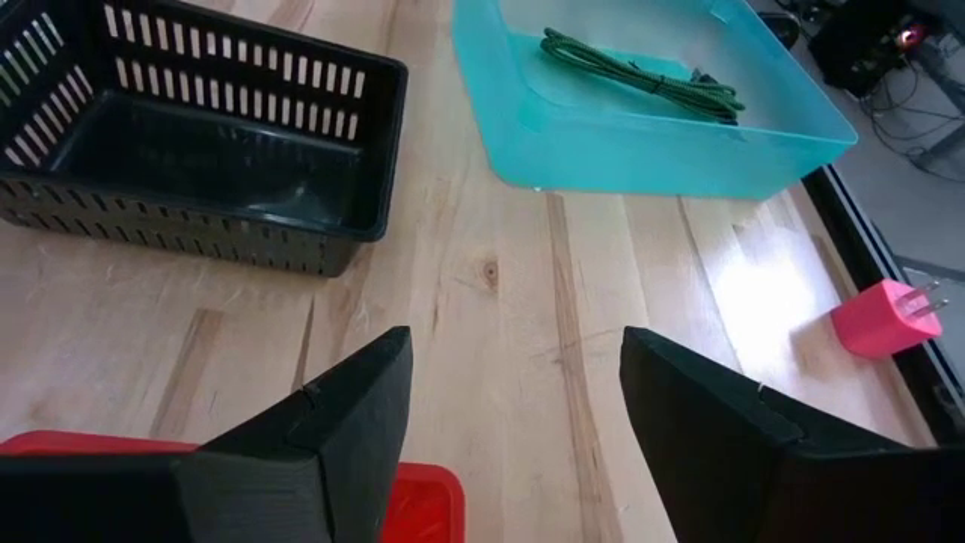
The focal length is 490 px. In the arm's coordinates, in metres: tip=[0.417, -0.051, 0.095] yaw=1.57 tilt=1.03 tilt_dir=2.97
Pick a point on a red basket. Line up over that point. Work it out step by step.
Red basket: pixel (427, 504)
Going straight down, the gripper lands at: (432, 475)
Gap right in the image ≈ -0.010 m
Gap up in the image ≈ -0.020 m
Image right, in the arm's axes = (cos(yaw), sin(yaw)) = (cos(1.57), sin(1.57)) = (0.001, 1.000)
Image up, in the arm's axes = (-sin(yaw), cos(yaw)) = (-1.000, 0.001)
Move = gap right × image right + gap up × image up = -0.010 × (0.001, 1.000) + (-0.020) × (-1.000, 0.001) = (0.020, -0.010) m
Goal = tip + move = (0.417, -0.051) + (0.020, -0.010) = (0.437, -0.061) m
Distance to move = √(0.020² + (-0.010)²) = 0.022 m
Lined up already (within 0.02 m)? 0.022 ≥ 0.02, so no
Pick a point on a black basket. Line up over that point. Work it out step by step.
Black basket: pixel (199, 125)
Going straight down, the gripper lands at: (432, 475)
Gap right in the image ≈ -0.133 m
Gap up in the image ≈ 0.157 m
Image right, in the arm's axes = (cos(yaw), sin(yaw)) = (cos(1.57), sin(1.57)) = (0.001, 1.000)
Image up, in the arm's axes = (-sin(yaw), cos(yaw)) = (-1.000, 0.001)
Move = gap right × image right + gap up × image up = -0.133 × (0.001, 1.000) + 0.157 × (-1.000, 0.001) = (-0.157, -0.133) m
Goal = tip + move = (0.417, -0.051) + (-0.157, -0.133) = (0.260, -0.184) m
Distance to move = √((-0.157)² + (-0.133)²) = 0.206 m
Lined up already (within 0.02 m)? 0.206 ≥ 0.02, so no
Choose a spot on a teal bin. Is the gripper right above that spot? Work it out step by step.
Teal bin: pixel (581, 134)
Going straight down, the gripper lands at: (432, 475)
Gap right in the image ≈ 0.062 m
Gap up in the image ≈ 0.167 m
Image right, in the arm's axes = (cos(yaw), sin(yaw)) = (cos(1.57), sin(1.57)) = (0.001, 1.000)
Image up, in the arm's axes = (-sin(yaw), cos(yaw)) = (-1.000, 0.001)
Move = gap right × image right + gap up × image up = 0.062 × (0.001, 1.000) + 0.167 × (-1.000, 0.001) = (-0.167, 0.062) m
Goal = tip + move = (0.417, -0.051) + (-0.167, 0.062) = (0.250, 0.011) m
Distance to move = √((-0.167)² + 0.062²) = 0.178 m
Lined up (within 0.02 m)? 0.178 ≥ 0.02, so no
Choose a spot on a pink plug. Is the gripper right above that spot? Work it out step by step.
Pink plug: pixel (885, 319)
Going straight down, the gripper lands at: (432, 475)
Gap right in the image ≈ 0.263 m
Gap up in the image ≈ 0.099 m
Image right, in the arm's axes = (cos(yaw), sin(yaw)) = (cos(1.57), sin(1.57)) = (0.001, 1.000)
Image up, in the arm's axes = (-sin(yaw), cos(yaw)) = (-1.000, 0.001)
Move = gap right × image right + gap up × image up = 0.263 × (0.001, 1.000) + 0.099 × (-1.000, 0.001) = (-0.099, 0.263) m
Goal = tip + move = (0.417, -0.051) + (-0.099, 0.263) = (0.318, 0.212) m
Distance to move = √((-0.099)² + 0.263²) = 0.281 m
Lined up (within 0.02 m)? 0.281 ≥ 0.02, so no
